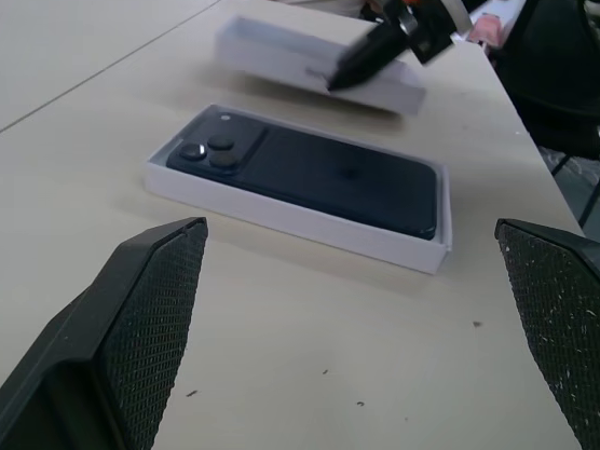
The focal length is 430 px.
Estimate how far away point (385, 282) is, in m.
0.220
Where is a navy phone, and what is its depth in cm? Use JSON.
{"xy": [337, 193], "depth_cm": 23.9}
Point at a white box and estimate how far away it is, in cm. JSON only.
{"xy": [241, 48], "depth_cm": 35.1}
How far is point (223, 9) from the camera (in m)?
0.583
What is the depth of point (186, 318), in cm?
9.1
